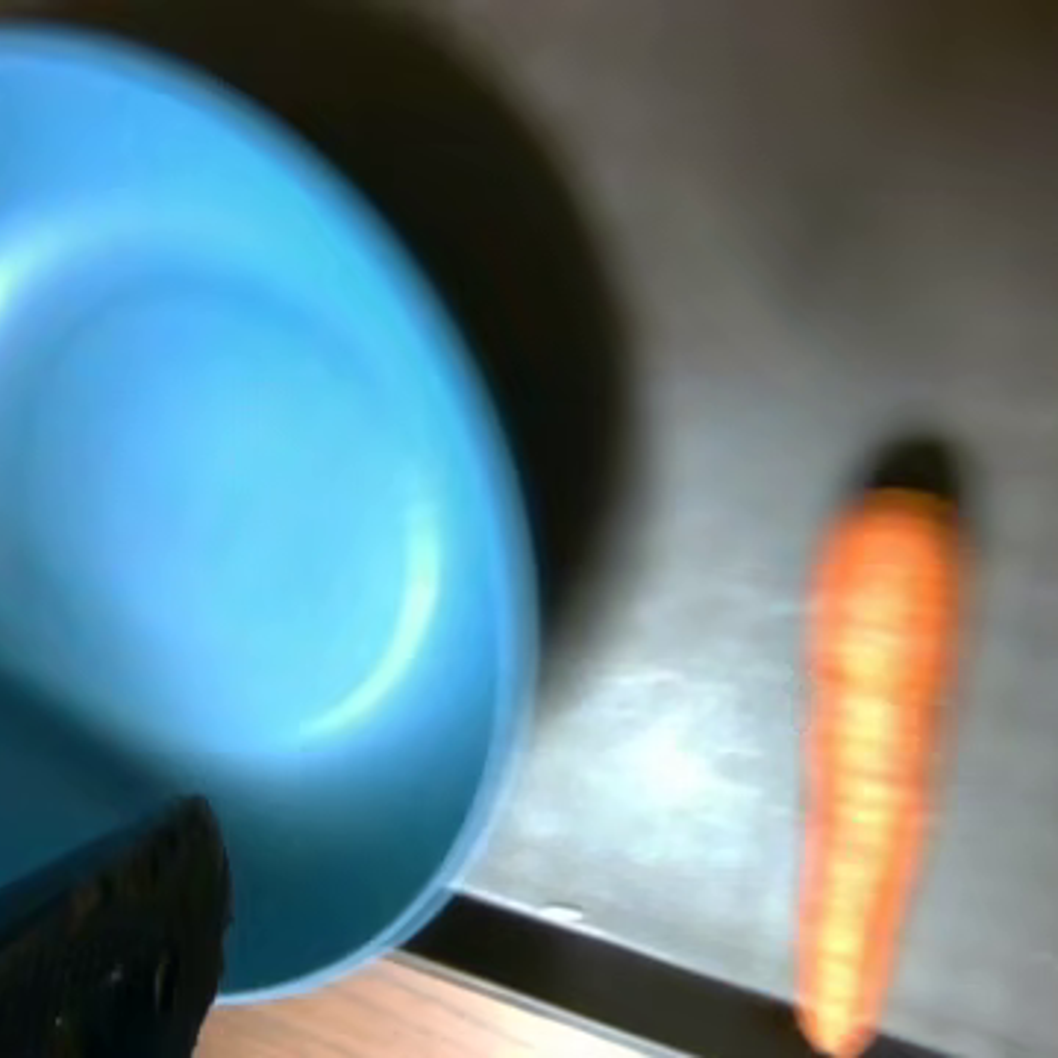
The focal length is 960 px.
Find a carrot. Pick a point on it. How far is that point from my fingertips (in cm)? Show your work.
Where the fingertips would meet: at (665, 875), depth ≈ 9.5 cm
Carrot: at (889, 586), depth ≈ 18.0 cm
Ahead = object depth - fingertip depth = 18.0 - 9.5 = 8.5 cm
Right of the fingertips ≈ 4.2 cm
Down from the fingertips ≈ -2.3 cm
Distance = √(ahead² + right² + down²) = √(8.5² + 4.2² + (-2.3)²) = 9.8 cm
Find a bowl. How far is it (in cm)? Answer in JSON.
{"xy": [136, 553], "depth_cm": 24.4}
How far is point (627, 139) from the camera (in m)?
0.20
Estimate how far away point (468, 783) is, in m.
0.21
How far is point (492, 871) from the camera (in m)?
0.24
